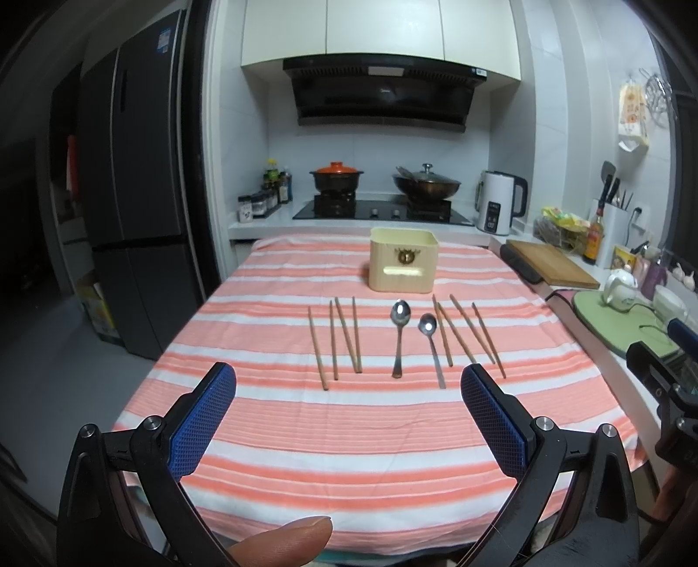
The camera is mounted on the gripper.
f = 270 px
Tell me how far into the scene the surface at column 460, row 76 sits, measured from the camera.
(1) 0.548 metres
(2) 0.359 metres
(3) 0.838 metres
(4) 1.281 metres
(3) 0.838 metres
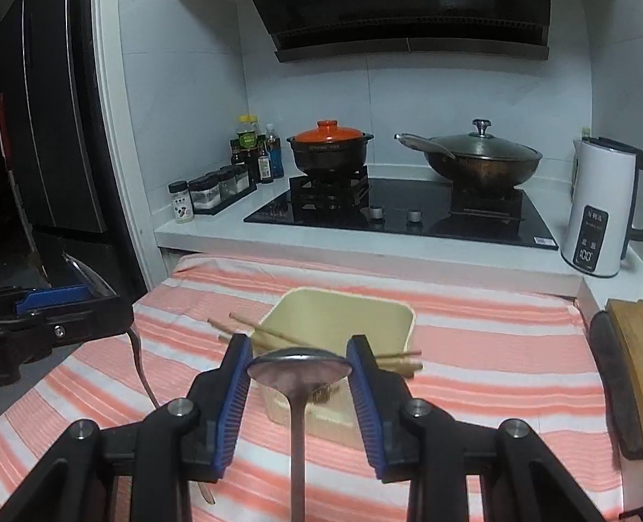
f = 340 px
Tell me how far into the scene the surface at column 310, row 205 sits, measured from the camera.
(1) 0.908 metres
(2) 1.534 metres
(1) 0.908 metres
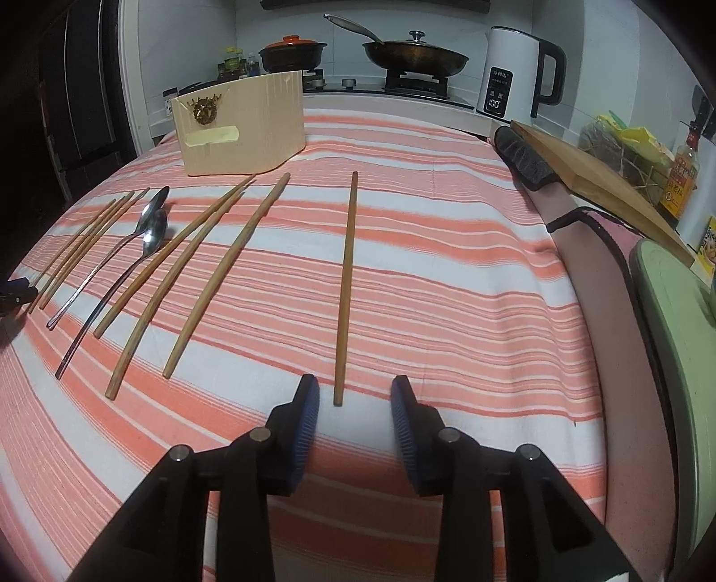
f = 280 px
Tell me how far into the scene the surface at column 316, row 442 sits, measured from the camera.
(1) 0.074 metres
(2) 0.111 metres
(2) 0.111 metres
